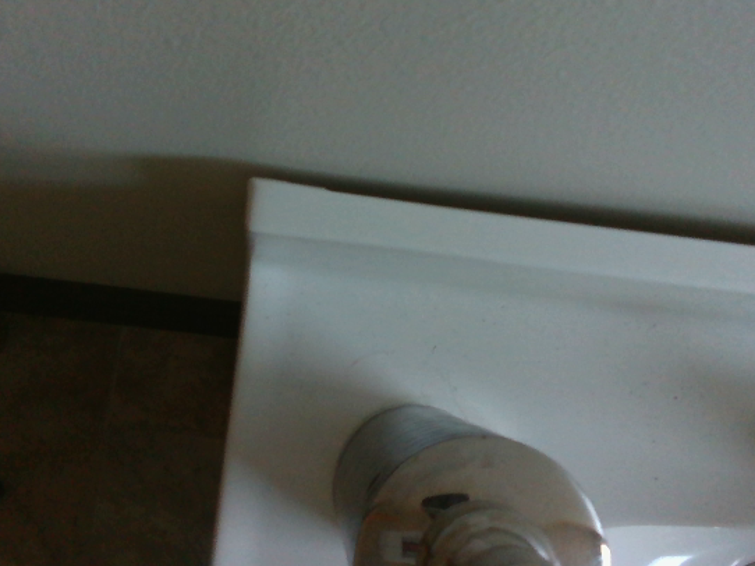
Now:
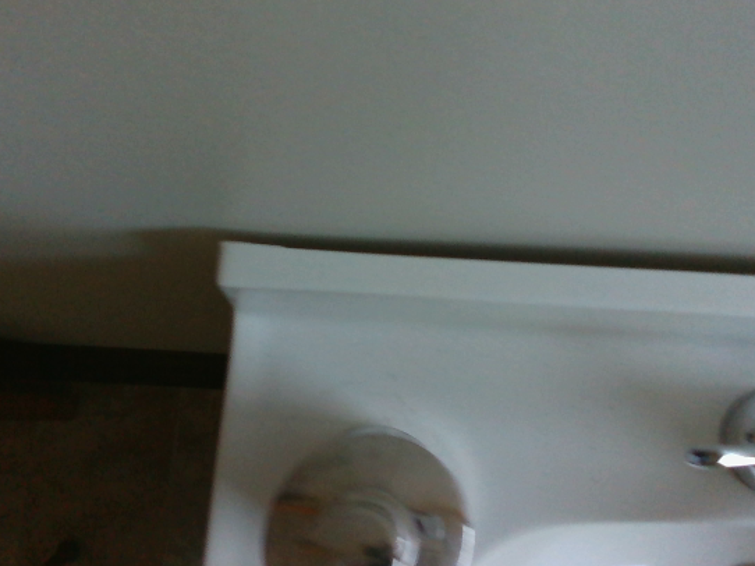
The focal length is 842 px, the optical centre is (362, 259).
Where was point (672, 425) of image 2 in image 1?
[737, 420]
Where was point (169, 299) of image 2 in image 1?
[145, 235]
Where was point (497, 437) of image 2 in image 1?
[547, 422]
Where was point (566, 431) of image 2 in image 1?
[622, 420]
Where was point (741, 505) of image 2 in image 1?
out of view
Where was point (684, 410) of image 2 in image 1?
[751, 404]
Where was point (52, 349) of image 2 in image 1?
out of view
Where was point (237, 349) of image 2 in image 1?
[257, 305]
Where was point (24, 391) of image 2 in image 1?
out of view
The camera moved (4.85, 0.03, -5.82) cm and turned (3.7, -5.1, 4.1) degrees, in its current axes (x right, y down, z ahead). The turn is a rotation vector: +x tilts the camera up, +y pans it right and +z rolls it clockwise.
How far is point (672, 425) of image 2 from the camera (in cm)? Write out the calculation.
Same point in image 1: (737, 420)
Lens distortion: small
Without the rotation = (737, 420) rotated by (-3.7, 5.1, -4.1) degrees = (850, 454)
Parallax in x = 850 - 672 = 178 px
Pixels from centre = 850 - 362 = 488 px
Depth = (focal length × move right - pixels from centre × move ahead) / parallax = (842 × 4.85 - 488 × (-5.82)) / 178 = (4083.7 - (-2840.16)) / 178 = 6923.86 / 178 = 38.9 cm
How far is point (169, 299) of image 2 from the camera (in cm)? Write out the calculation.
Same point in image 1: (145, 235)
Lens distortion: small
Without the rotation = (145, 235) rotated by (-3.7, 5.1, -4.1) degrees = (224, 302)
Parallax in x = 224 - 169 = 55 px
Pixels from centre = 224 - 362 = -138 px
Depth = (focal length × move right - pixels from centre × move ahead) / parallax = (842 × 4.85 - (-138) × (-5.82)) / 55 = (4083.7 - 803.16) / 55 = 3280.54 / 55 = 59.6 cm
